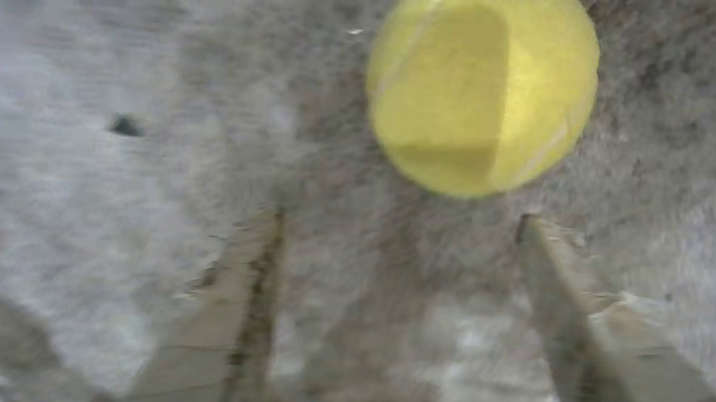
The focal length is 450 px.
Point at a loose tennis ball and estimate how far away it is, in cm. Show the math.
Pixel: (482, 95)
Opposite edges: (367, 98), (595, 98)
Apparent size = 595 - 367 = 228 px
Physical size ≈ 6.4 cm
Distance from the camera = focal length * physical size / apparent size = 450 * 6.4 / 228 = 12.6 cm
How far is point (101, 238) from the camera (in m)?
0.290
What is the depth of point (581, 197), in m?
0.188
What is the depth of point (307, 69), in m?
0.191
